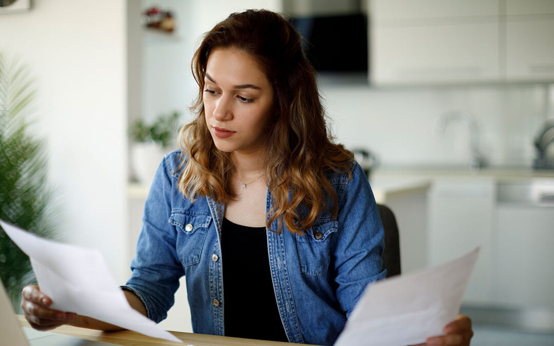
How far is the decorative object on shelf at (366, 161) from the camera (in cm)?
407.2
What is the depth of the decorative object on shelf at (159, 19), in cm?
292.6
